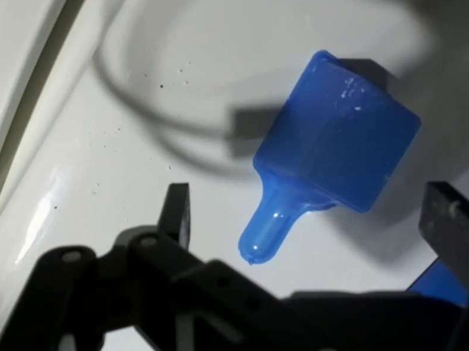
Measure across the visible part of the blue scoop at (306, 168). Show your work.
True size ~ 6.6 cm
Endpoints: (262, 142), (371, 207)
Apparent size = sqrt((371 - 262)**2 + (207 - 142)**2) = 127 px
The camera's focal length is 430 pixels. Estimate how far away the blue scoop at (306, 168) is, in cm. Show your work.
Distance = focal length * true size / apparent size = 430 * 6.6 / 127 = 22.3 cm
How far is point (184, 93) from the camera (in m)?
0.229
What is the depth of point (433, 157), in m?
0.276
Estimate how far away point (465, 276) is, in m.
0.131
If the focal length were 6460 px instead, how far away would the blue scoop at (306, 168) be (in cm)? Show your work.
Distance = focal length * true size / apparent size = 6460 * 6.6 / 127 = 335.7 cm
